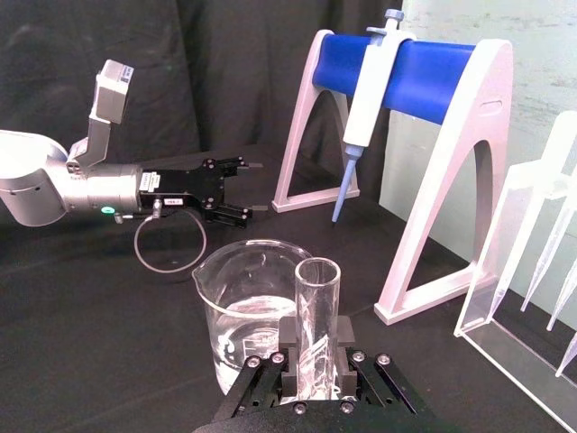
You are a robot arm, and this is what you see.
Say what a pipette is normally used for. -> Measuring and transferring small liquid volumes
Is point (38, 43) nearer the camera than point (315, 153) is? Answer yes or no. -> Yes
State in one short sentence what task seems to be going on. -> A robot seems to be handling labware for a liquid-handling task.
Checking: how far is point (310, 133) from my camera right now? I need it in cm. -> 92.5 cm
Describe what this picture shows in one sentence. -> A gripper holds a clear glass tube beside a beaker of clear liquid on a black surface, with another robot arm, a pipette on a blue and white stand, and a clear rack nearby.
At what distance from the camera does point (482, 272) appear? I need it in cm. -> 32.9 cm
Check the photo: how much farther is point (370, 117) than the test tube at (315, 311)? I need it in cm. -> 25.6 cm
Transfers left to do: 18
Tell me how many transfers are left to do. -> 18 transfers
